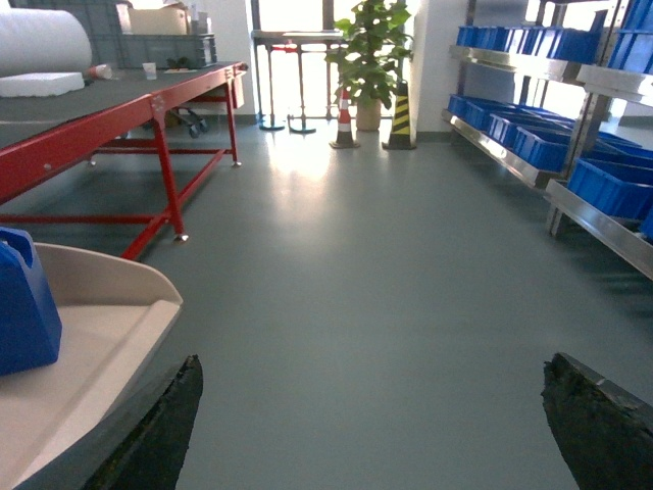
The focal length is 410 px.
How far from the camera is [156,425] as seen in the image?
0.077 metres

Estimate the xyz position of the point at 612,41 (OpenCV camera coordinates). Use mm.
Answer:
(1267, -966, 1834)

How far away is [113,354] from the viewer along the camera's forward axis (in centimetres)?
26.5

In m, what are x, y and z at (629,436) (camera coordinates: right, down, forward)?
(0.053, 0.033, 0.072)

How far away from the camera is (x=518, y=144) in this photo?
2.532m

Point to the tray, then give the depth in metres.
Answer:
(93, 348), 0.275 metres

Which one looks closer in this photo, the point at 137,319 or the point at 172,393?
the point at 172,393

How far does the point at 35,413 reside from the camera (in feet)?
0.863

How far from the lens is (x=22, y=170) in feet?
3.508

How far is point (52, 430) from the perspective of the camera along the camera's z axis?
0.232 metres

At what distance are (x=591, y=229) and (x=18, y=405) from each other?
205.9cm

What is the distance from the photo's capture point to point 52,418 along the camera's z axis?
0.234 m

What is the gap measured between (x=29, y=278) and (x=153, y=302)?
0.090 meters

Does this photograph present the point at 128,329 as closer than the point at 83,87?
Yes

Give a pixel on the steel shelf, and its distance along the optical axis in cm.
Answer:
(522,172), 241.5 cm

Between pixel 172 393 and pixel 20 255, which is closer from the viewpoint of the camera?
pixel 172 393

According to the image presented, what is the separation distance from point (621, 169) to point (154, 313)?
7.337 ft

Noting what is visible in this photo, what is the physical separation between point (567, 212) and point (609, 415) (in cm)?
221.4

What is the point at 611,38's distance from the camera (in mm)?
1841
